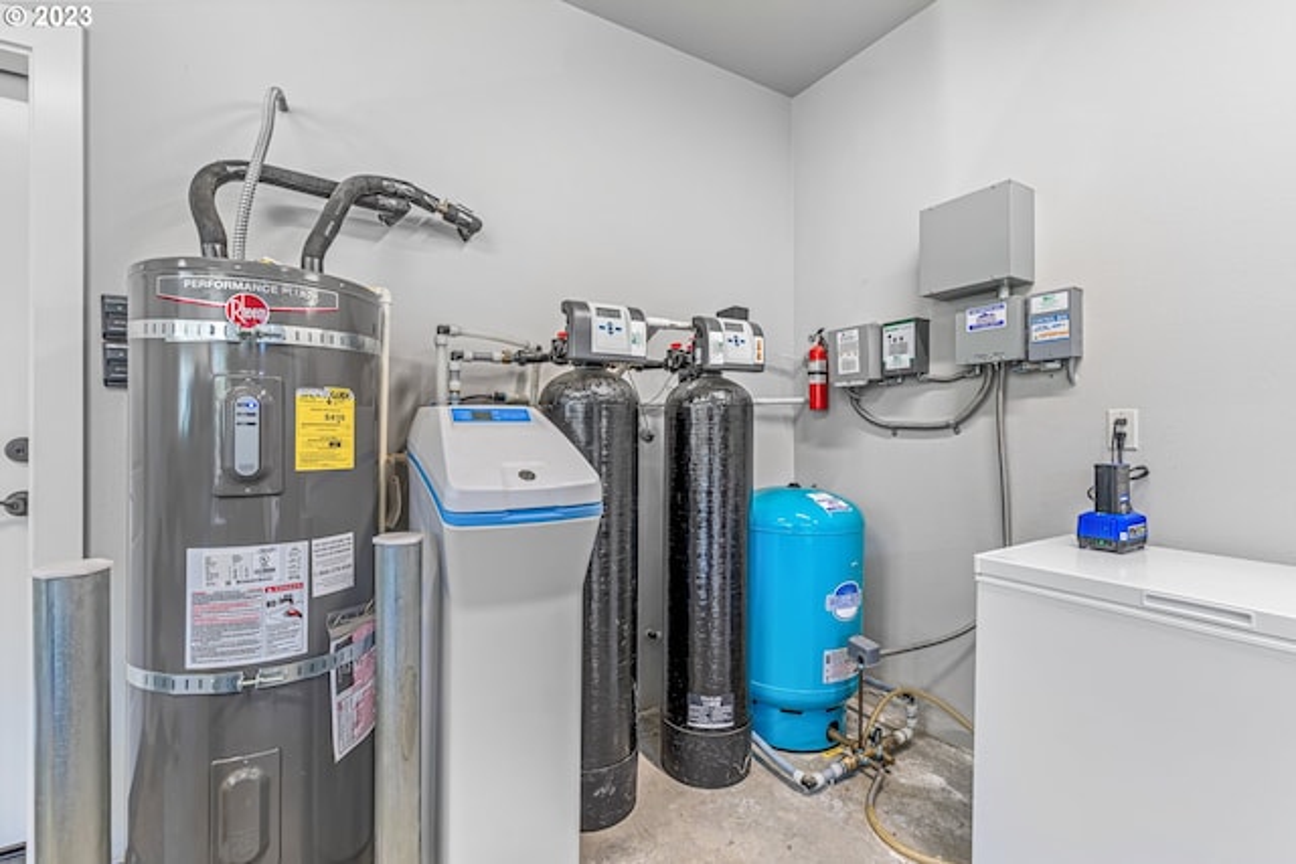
The actual distance between the spot at pixel [436, 705] and the small gray box on wall at [977, 241] is close to 6 ft.
From the spot at pixel [604, 436] to the spot at pixel [167, 442] it is 3 ft.
The distance between the lens and the small gray box on wall at [977, 241] is 7 ft.
From the look of it, the spot at pixel [406, 585] is 4 ft from the camera.
The distance from the camera to the spot at pixel [167, 442] comes out to 5 ft.
Of the two, the spot at pixel [604, 436] and the spot at pixel [436, 705], the one nearest the camera is the spot at pixel [436, 705].
